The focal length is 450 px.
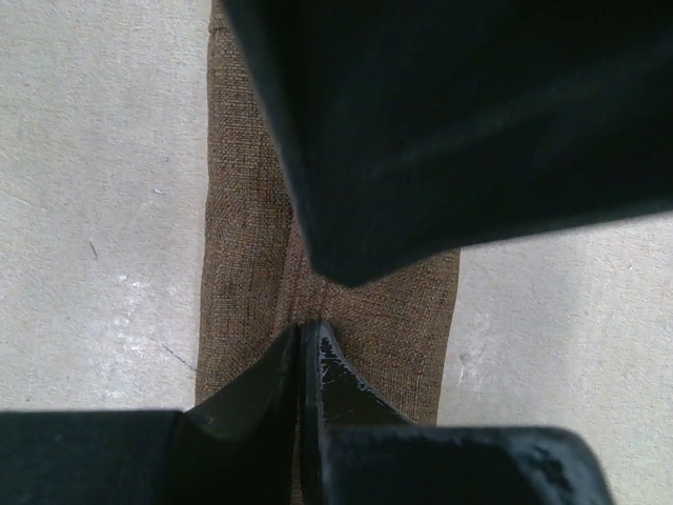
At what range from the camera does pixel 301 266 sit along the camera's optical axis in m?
0.148

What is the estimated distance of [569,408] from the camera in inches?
6.49

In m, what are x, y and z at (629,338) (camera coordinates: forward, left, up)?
(0.164, -0.107, -0.031)

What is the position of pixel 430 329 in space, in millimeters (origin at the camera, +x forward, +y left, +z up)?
(155, -32, -26)

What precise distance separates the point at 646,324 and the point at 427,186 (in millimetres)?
144

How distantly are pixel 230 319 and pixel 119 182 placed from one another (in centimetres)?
5.8

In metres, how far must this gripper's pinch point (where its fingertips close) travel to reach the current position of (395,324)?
0.030

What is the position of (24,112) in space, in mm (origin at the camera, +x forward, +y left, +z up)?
(142, 99, 45)

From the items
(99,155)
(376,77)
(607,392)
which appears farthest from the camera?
(607,392)

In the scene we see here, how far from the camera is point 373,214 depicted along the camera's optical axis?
73 mm

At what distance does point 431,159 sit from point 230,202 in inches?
3.71

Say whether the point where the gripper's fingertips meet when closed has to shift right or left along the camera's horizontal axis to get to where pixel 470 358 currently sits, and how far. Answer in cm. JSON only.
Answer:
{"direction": "right", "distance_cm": 5.7}

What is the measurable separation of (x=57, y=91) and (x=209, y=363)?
0.100 m

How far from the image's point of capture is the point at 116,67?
14.3 centimetres

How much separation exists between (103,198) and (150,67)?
0.146 ft

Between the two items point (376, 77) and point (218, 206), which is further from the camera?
point (218, 206)

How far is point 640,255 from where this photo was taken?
0.161 metres

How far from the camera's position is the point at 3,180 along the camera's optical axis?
14.3 cm

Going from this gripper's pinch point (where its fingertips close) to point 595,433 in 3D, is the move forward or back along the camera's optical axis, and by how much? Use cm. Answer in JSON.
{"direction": "forward", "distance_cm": 1.9}

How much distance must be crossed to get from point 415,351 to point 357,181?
100 mm

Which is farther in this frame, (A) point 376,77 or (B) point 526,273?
(B) point 526,273

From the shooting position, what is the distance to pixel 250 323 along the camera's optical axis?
14.8cm

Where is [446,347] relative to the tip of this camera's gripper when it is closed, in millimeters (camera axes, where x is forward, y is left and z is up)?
(9, -48, -6)

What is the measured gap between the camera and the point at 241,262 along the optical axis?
14.5 cm

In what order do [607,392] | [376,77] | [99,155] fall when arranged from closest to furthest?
[376,77] < [99,155] < [607,392]

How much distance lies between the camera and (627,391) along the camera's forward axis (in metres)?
0.166
